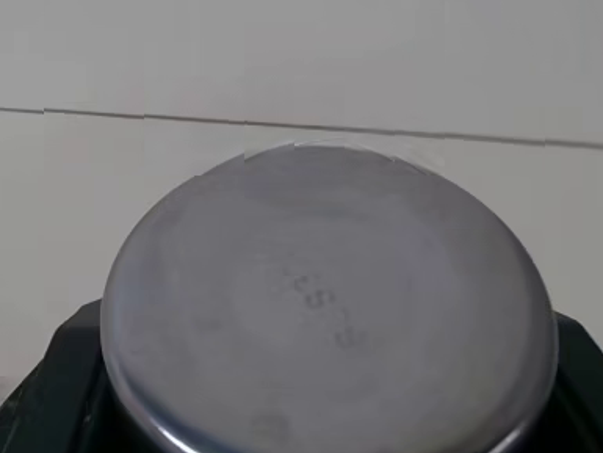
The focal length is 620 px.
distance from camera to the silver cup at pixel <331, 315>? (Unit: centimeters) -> About 6.3 centimeters.
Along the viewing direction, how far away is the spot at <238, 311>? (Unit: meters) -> About 0.062 meters.
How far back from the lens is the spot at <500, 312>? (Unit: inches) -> About 2.6 inches.
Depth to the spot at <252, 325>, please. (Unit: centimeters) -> About 6.1 centimeters.
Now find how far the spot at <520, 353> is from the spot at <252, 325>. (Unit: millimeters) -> About 26 millimeters.
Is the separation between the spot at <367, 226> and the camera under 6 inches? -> Yes.
